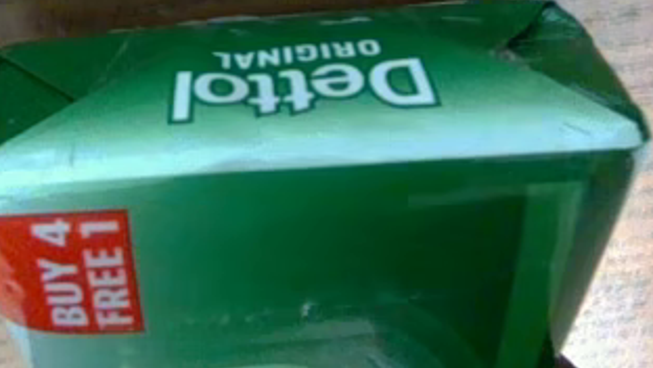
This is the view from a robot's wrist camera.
| Distance (point (300, 13), point (317, 13)) (centimetres) | 0.2 |
| point (11, 277) to point (467, 356) straight line (centimetres) | 4.0 |
| point (237, 258) depth (from camera) (centimetres) | 5.5 |
| true distance point (595, 67) to point (482, 30) (centimetres) | 1.0 |
